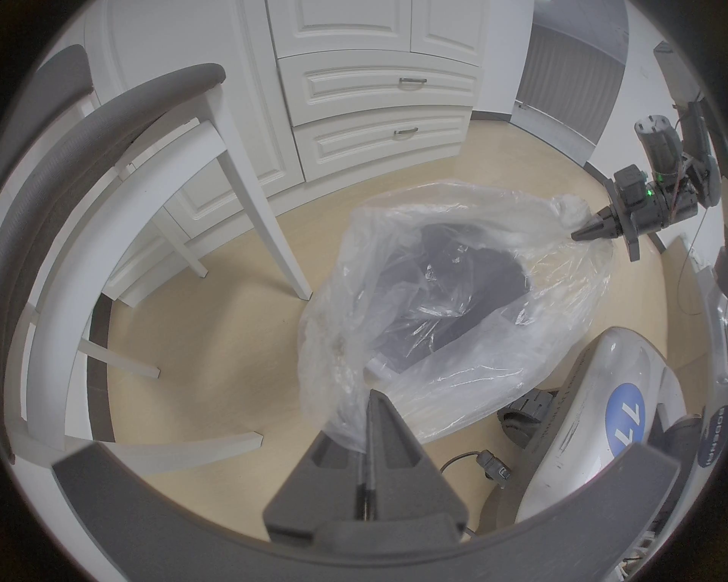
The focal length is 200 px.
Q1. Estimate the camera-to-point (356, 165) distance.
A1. about 620mm

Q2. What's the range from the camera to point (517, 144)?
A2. about 1033mm

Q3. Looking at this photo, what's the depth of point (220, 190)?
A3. about 430mm

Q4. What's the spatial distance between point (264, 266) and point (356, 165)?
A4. about 464mm

